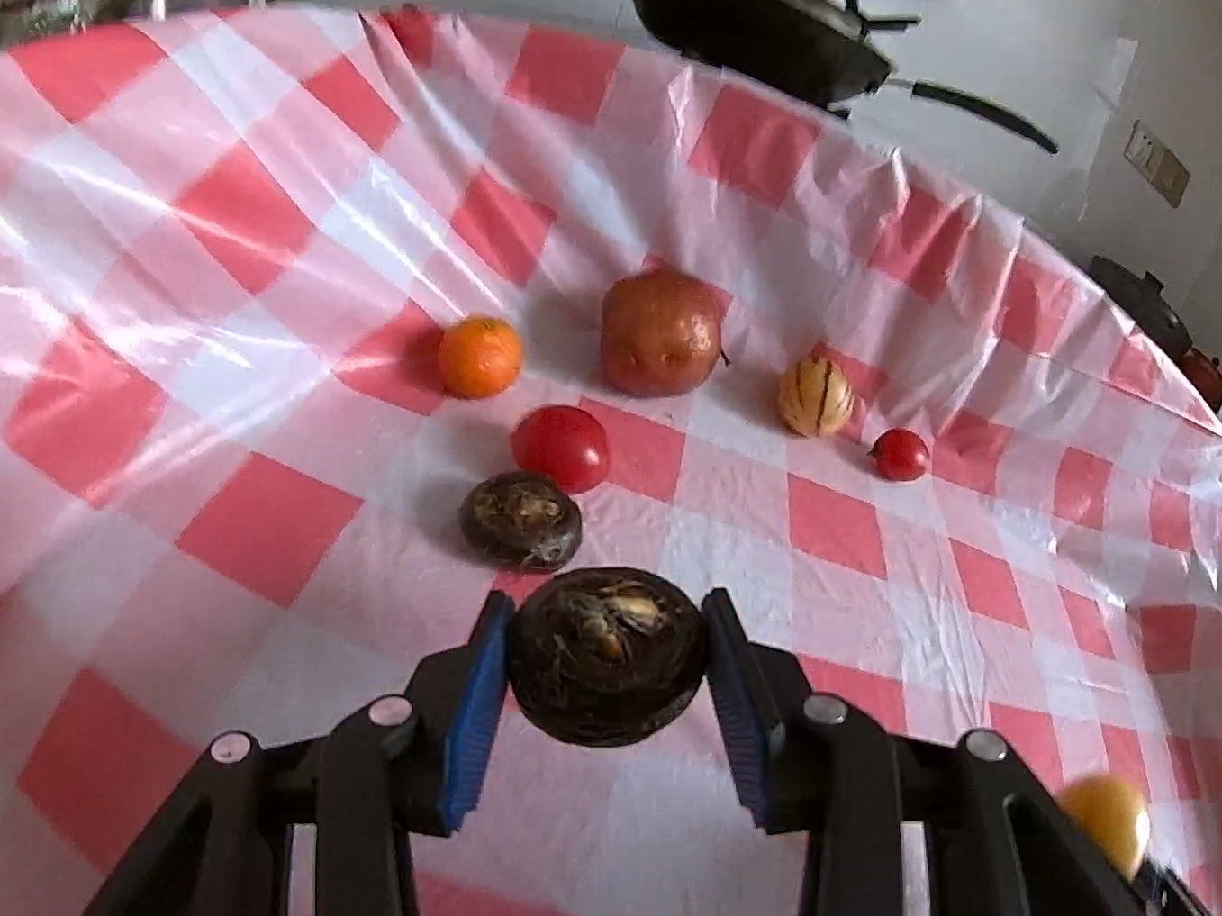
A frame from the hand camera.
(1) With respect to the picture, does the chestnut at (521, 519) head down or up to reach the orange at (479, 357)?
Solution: up
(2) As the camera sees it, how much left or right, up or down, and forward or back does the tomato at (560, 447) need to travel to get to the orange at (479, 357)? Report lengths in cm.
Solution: left: 4.0, then up: 4.2, then forward: 3.1
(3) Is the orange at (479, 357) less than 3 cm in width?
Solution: nope
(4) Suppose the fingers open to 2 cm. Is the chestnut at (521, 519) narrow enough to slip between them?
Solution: nope
